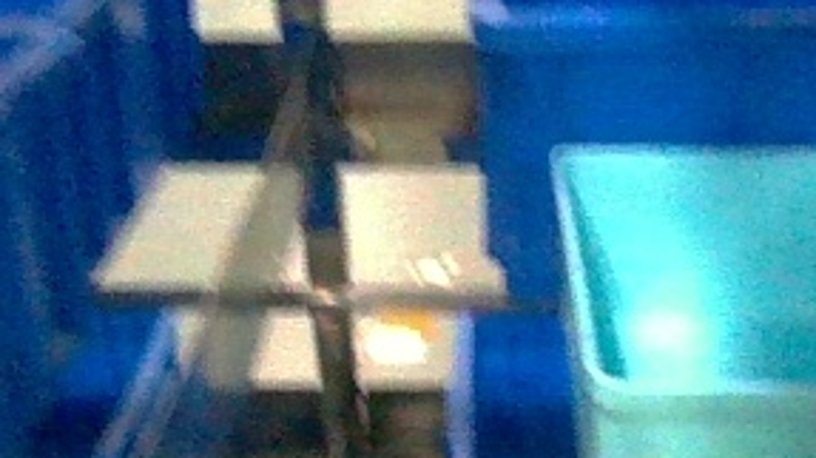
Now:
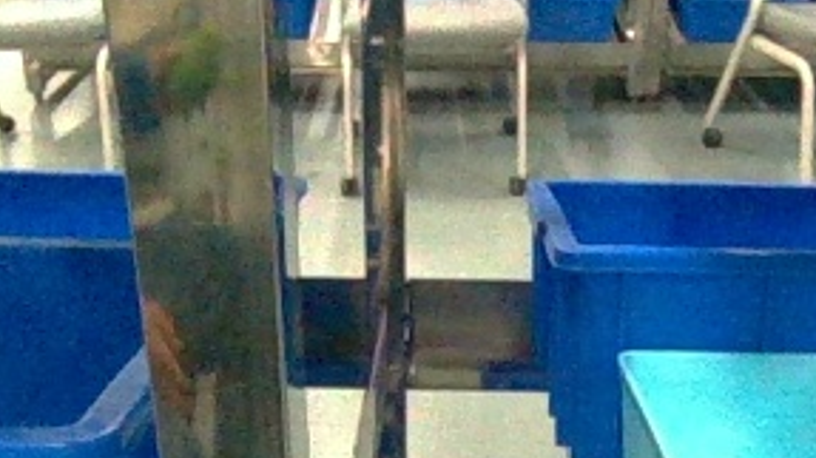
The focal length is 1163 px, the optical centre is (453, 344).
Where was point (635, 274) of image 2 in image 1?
[578, 52]
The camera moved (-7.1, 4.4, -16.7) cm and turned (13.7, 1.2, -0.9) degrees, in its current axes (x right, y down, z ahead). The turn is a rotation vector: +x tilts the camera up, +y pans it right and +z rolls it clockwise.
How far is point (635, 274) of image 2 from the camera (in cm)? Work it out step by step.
Same point in image 1: (578, 52)
Lens distortion: small
Without the rotation = (578, 52) rotated by (-13.7, -1.2, 0.9) degrees = (552, 338)
Shift in x = 552 - 635 = -83 px
Pixels from centre = 552 - 453 = 99 px
Depth = (focal length · move right - pixels from centre · move ahead) / shift = (1163 · (-7.1) - 99 · (-16.7)) / (-83) = (-8257.3 - (-1653.3)) / (-83) = -6604 / (-83) = 79.6 cm
